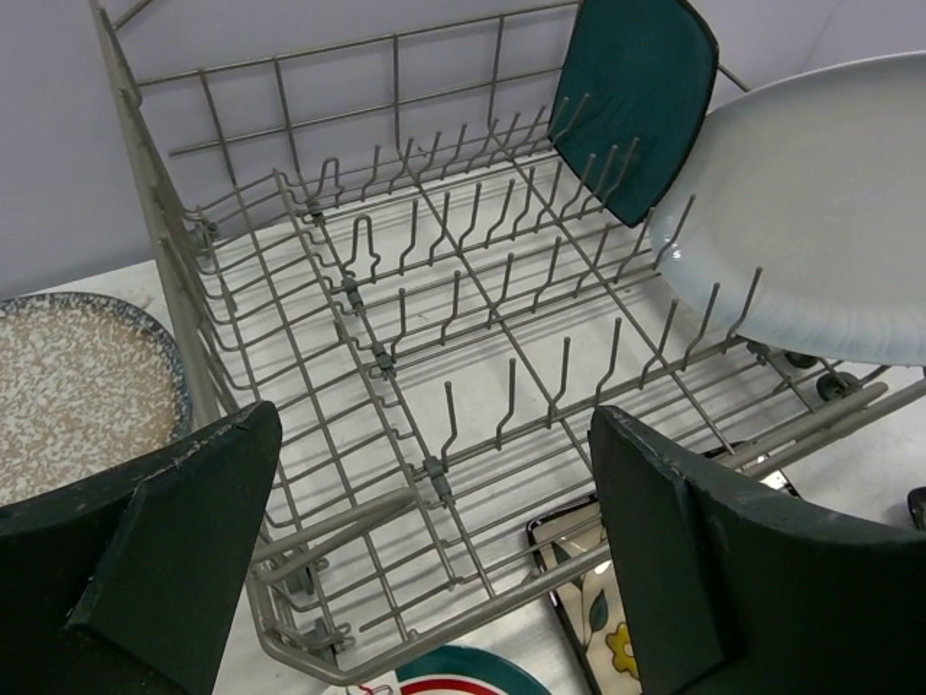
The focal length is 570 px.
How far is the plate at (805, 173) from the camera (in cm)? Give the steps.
Physical span: about 19.4 cm
Edges: (787, 80), (787, 349)
Span in the image = 349 - 80 = 269 px
Depth = focal length * physical span / span in the image = 570 * 19.4 / 269 = 41.1 cm
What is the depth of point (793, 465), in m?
0.470
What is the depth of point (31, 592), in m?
0.064
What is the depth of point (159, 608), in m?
0.091
